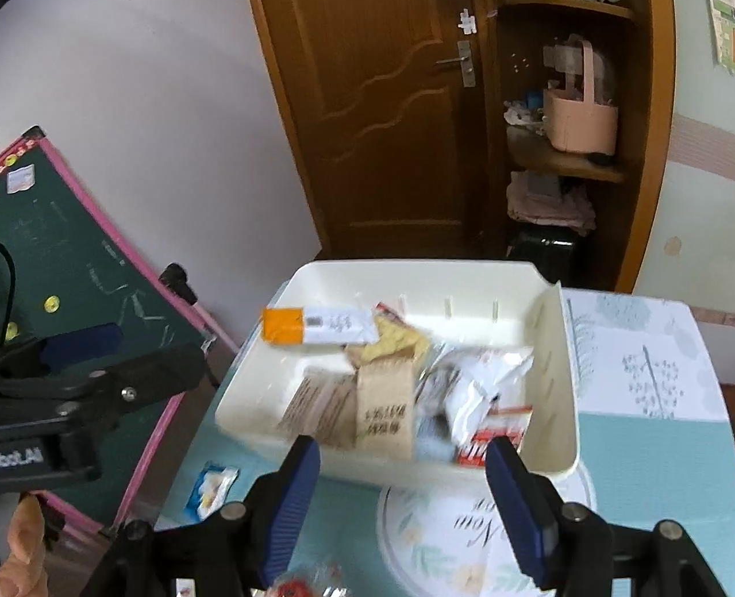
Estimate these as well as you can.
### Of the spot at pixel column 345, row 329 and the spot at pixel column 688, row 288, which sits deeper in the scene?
The spot at pixel column 688, row 288

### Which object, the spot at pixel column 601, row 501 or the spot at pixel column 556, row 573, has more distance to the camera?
The spot at pixel column 601, row 501

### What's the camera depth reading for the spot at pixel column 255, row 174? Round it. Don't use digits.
One hundred thirty-two centimetres

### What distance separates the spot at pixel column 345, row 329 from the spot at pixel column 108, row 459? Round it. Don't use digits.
Fifty-four centimetres

